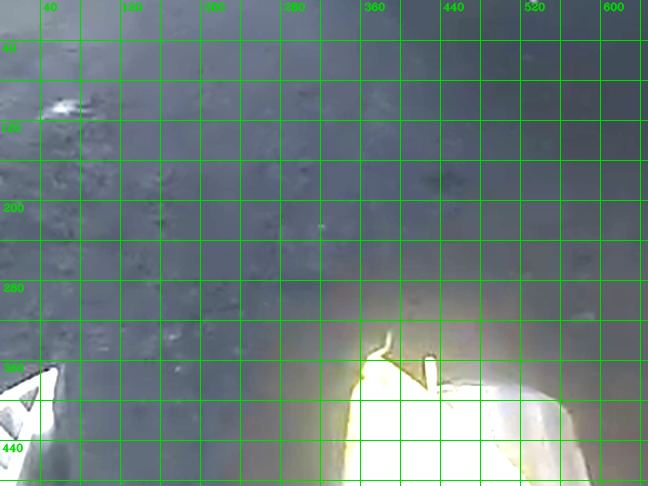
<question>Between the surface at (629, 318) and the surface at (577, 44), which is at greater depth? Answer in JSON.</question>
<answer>{"estimate": "surface at (577, 44)"}</answer>
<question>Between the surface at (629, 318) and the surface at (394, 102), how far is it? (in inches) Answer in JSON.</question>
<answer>{"estimate_in": 3.8}</answer>
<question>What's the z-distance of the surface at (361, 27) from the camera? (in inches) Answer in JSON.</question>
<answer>{"estimate_in": 13.5}</answer>
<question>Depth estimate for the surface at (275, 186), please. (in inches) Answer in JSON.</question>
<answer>{"estimate_in": 11.1}</answer>
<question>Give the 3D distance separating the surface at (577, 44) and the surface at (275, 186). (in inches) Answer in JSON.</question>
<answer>{"estimate_in": 5.6}</answer>
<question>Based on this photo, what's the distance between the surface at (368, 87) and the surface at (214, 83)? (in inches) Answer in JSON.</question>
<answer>{"estimate_in": 2.0}</answer>
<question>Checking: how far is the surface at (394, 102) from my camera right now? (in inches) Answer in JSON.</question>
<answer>{"estimate_in": 12.6}</answer>
